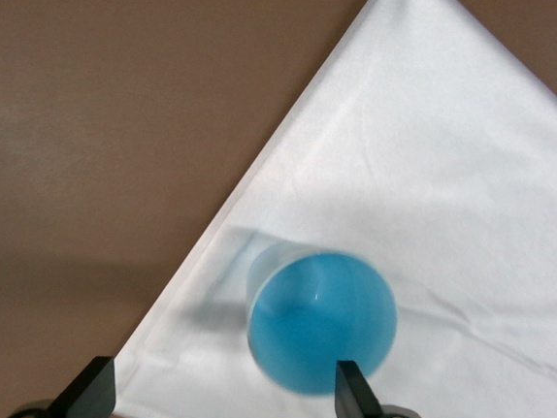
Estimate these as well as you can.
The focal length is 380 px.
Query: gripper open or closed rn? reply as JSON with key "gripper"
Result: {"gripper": "open"}
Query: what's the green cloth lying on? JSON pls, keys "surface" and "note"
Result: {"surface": "brown surface", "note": "the cloth is white, not green"}
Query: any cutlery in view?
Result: no, none visible
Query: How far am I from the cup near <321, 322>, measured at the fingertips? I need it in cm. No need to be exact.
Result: 11 cm.
